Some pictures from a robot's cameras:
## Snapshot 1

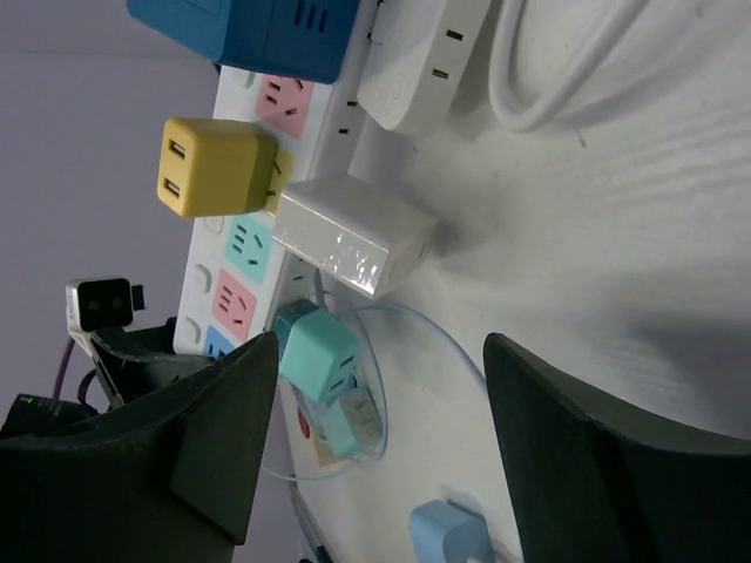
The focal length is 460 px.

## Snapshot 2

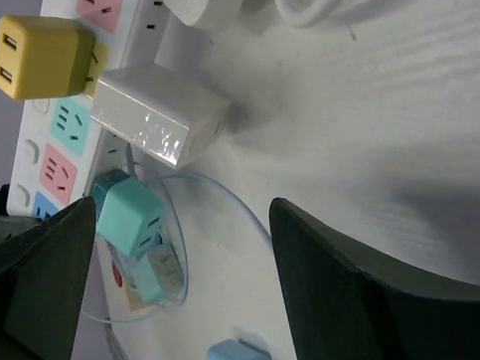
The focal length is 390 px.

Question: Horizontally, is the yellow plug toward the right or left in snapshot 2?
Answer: Left

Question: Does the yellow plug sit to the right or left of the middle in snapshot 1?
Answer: Left

